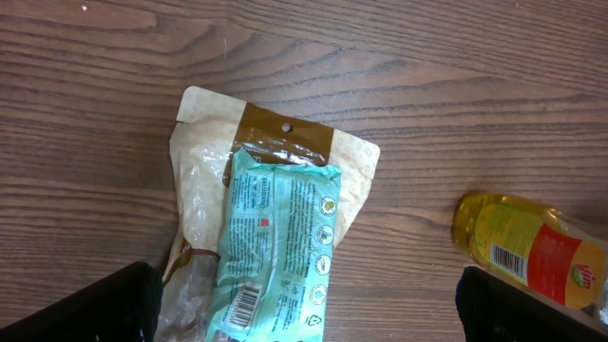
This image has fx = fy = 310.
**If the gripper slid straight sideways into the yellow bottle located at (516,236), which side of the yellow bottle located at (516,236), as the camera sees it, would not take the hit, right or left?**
right

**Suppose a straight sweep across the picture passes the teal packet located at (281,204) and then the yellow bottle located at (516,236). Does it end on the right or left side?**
right

